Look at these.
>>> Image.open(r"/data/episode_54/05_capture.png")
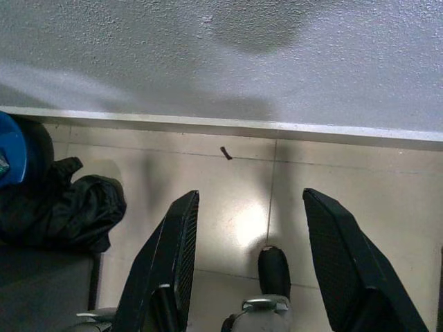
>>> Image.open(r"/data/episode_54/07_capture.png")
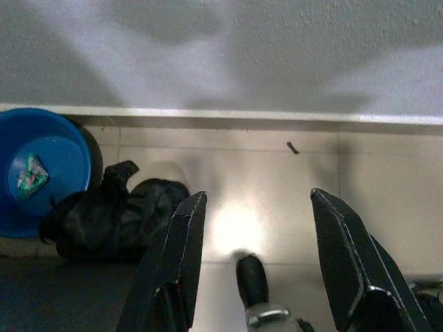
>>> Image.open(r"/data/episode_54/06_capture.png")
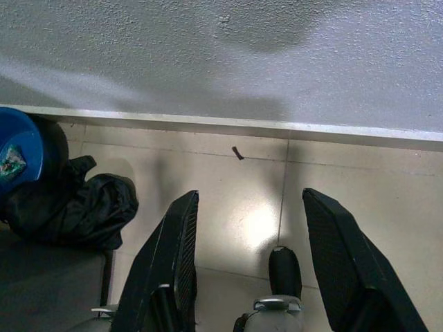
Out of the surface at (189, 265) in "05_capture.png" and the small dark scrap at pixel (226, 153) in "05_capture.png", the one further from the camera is the small dark scrap at pixel (226, 153) in "05_capture.png".
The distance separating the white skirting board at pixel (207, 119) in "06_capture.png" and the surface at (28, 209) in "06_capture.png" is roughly 46 cm.
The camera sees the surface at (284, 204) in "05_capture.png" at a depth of 67 cm.
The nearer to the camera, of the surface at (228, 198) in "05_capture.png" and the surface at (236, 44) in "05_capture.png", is the surface at (236, 44) in "05_capture.png".
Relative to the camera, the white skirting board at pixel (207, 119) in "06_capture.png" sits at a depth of 62 cm.
